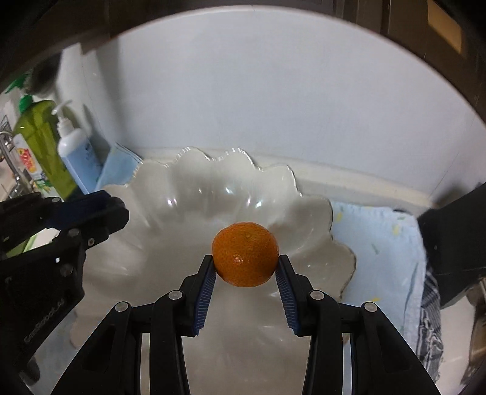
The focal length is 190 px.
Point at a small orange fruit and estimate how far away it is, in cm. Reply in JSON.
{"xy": [245, 250], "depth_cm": 10.7}
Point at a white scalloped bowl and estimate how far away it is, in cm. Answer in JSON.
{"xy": [245, 350], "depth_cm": 13.6}
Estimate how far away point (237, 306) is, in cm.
17.0
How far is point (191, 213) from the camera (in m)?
0.236
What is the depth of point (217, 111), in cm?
20.1
